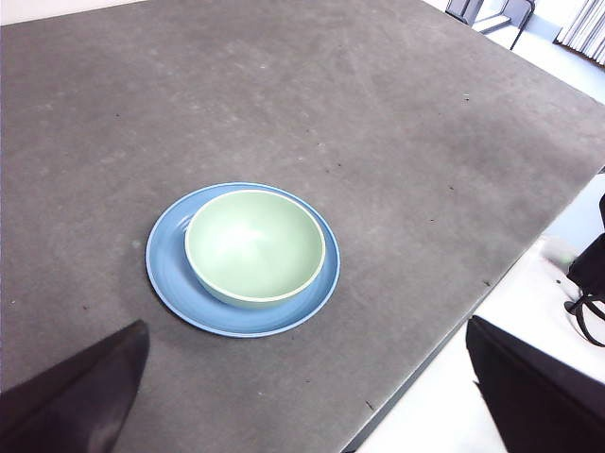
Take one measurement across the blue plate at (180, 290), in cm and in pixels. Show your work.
True size ≈ 20.3 cm
Edge pixels: (146, 254), (339, 264)
Size in the image = sqrt((339 - 146)^2 + (264 - 254)^2) = 193 px
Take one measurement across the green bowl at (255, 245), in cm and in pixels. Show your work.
True size ≈ 13.6 cm
Edge pixels: (199, 280), (309, 214)
Size in the image = sqrt((309 - 199)^2 + (280 - 214)^2) = 128 px
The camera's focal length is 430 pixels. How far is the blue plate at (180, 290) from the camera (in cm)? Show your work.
Distance = focal length * true size / size in the image = 430 * 20.3 / 193 = 45.2 cm
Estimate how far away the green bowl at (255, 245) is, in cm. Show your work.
Distance = focal length * true size / size in the image = 430 * 13.6 / 128 = 45.7 cm
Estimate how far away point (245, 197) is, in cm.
46.8
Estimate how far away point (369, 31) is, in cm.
88.7
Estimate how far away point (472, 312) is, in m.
0.483
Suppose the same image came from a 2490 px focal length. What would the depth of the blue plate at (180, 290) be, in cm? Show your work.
Distance = focal length * true size / size in the image = 2490 * 20.3 / 193 = 261.9 cm
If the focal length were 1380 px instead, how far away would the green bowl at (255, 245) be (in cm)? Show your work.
Distance = focal length * true size / size in the image = 1380 * 13.6 / 128 = 146.6 cm
